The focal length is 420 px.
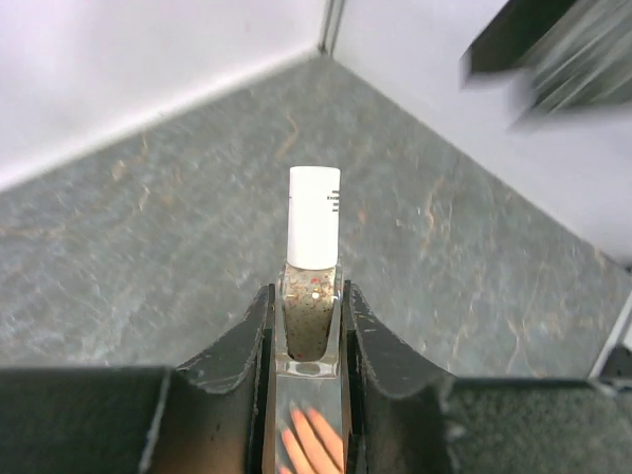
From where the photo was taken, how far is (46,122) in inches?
21.95

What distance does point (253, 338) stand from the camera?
0.100 meters

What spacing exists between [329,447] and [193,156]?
451mm

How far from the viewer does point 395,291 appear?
0.563 metres

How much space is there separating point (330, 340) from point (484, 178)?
0.685 meters

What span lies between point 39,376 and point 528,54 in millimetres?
171

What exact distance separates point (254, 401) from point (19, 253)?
1.752ft

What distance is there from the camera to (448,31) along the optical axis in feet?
2.347

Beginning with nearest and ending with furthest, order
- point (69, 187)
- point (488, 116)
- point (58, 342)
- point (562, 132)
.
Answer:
point (58, 342), point (69, 187), point (562, 132), point (488, 116)

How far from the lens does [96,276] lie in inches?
19.65

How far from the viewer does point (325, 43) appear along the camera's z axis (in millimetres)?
893

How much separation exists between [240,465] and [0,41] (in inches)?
22.66

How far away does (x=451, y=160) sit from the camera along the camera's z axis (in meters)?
0.743

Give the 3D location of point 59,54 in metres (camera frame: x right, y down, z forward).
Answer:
(-0.320, -0.228, 0.517)

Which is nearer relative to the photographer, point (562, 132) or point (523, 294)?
point (523, 294)

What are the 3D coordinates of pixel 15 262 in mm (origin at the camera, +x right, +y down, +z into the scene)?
(-359, 31, 491)

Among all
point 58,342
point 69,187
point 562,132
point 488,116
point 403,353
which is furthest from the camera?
point 488,116

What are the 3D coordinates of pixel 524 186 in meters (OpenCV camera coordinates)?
(0.372, -0.090, 0.736)

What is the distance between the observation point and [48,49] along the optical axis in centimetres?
50.4

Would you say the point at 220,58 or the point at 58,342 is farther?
the point at 220,58

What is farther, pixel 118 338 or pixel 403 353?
pixel 118 338

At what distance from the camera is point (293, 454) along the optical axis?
16.42 inches

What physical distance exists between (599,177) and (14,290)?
2.785ft
